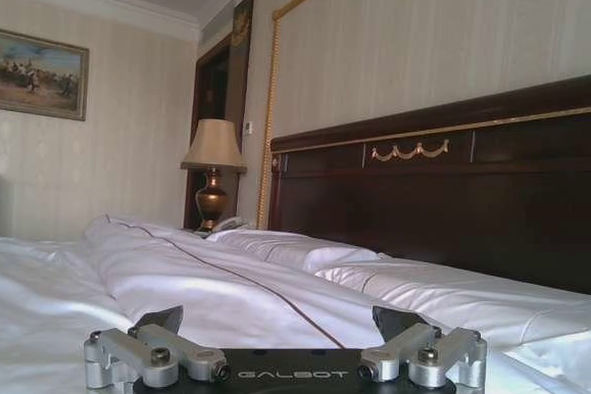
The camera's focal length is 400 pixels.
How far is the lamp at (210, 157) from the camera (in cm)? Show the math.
Physical size ≈ 57.7 cm
Edges: (200, 119), (224, 207)
Apparent size = √((224 − 200)² + (207 − 119)²) = 91 px
Distance from the camera = focal length × physical size ÷ apparent size = 400 × 57.7 ÷ 91 = 253.6 cm
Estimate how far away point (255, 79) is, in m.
2.61
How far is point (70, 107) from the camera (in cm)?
328.1
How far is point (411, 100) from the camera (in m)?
1.47
